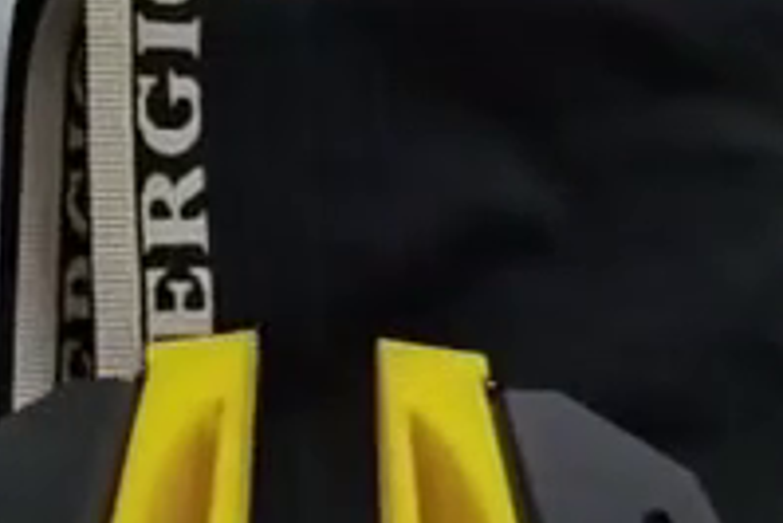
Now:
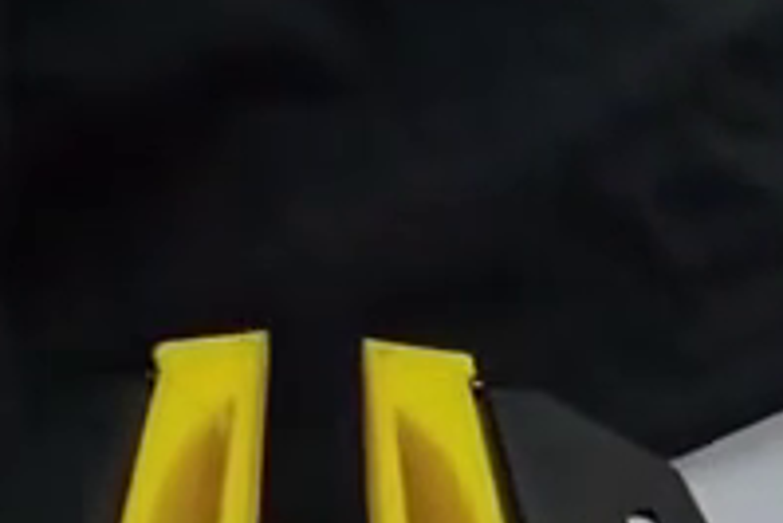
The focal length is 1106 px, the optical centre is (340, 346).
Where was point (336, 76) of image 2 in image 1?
[558, 240]
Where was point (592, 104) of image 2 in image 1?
[755, 267]
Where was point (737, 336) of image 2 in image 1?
out of view
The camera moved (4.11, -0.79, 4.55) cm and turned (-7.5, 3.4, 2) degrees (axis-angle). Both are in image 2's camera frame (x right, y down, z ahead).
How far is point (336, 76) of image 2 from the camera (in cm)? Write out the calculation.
Match in image 1: (558, 240)
Lens distortion: small
With the camera's turn undone = (558, 240) rotated by (7.5, -3.4, -2) degrees = (488, 86)
Disparity in x = 488 - 336 = 152 px
Pixels from centre = 488 - 340 = 148 px
Depth = (focal length · move right - pixels from centre · move ahead) / disparity = (1106 · 4.11 - 148 · 4.55) / 152 = (4545.66 - 673.4) / 152 = 3872.26 / 152 = 25.5 cm
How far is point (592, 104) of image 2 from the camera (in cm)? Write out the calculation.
Match in image 1: (755, 267)
Lens distortion: too large to triangulate
Depth by eye ≈ 28.8 cm
